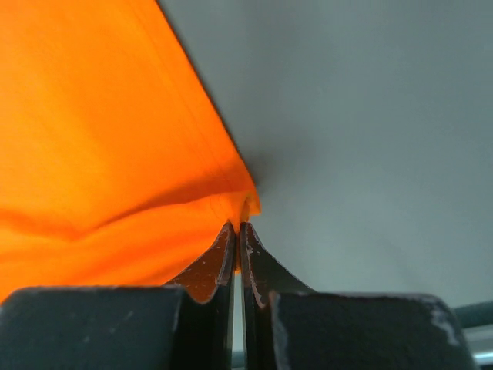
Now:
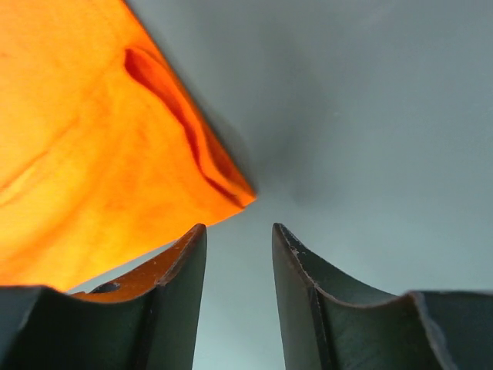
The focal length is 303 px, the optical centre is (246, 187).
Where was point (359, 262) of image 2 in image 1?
[331, 234]
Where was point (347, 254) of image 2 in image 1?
[321, 226]
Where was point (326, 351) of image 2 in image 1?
on the gripper
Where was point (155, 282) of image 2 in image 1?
on the gripper
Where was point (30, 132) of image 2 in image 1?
[31, 93]
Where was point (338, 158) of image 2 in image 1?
[319, 136]
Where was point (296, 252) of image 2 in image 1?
on the gripper
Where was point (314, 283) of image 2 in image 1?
on the gripper
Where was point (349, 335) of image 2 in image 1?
on the gripper
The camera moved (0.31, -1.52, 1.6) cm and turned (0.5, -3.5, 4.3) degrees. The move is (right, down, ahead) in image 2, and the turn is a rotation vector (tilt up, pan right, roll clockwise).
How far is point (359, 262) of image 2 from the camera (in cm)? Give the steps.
Same point in image 1: (331, 234)
Lens distortion: small
Corrected for the turn = (331, 234) rotated by (-0.5, 3.5, -4.3) degrees = (355, 230)
Shift in y = 230 - 262 = -32 px
Pixels from centre = 230 - 187 = 43 px
Depth = (focal length · move down - pixels from centre · move ahead) / shift = (303 · (-1.52) - 43 · 1.6) / (-32) = (-460.56 - 68.8) / (-32) = -529.36 / (-32) = 16.5 cm
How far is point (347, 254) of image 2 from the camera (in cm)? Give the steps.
Same point in image 1: (321, 226)
Lens distortion: small
Corrected for the turn = (321, 226) rotated by (-0.5, 3.5, -4.3) degrees = (344, 223)
Shift in y = 223 - 254 = -31 px
Pixels from centre = 223 - 187 = 36 px
Depth = (focal length · move down - pixels from centre · move ahead) / shift = (303 · (-1.52) - 36 · 1.6) / (-31) = (-460.56 - 57.6) / (-31) = -518.16 / (-31) = 16.7 cm
